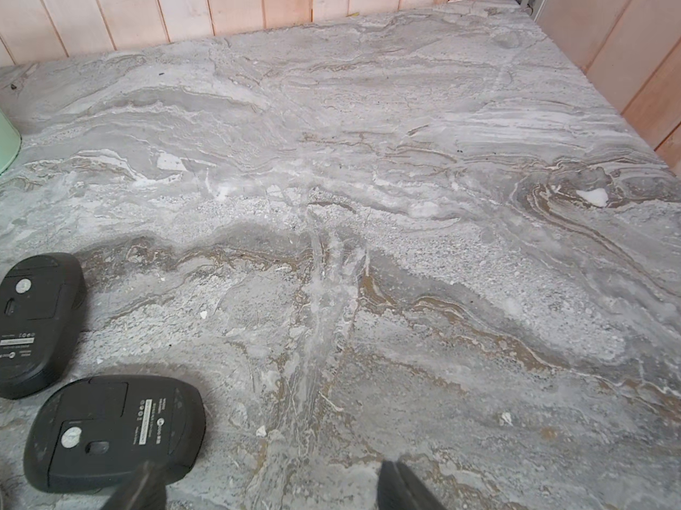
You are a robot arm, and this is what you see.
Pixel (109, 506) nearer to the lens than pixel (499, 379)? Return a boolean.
true
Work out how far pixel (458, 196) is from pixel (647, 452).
roughly 19.1 centimeters
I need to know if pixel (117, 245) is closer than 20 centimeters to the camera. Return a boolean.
false
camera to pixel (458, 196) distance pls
roughly 32.9 centimeters
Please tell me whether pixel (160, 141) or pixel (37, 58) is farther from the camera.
pixel (37, 58)
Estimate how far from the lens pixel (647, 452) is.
roughly 22.8 centimeters
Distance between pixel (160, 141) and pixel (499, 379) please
roughly 35.3 centimeters
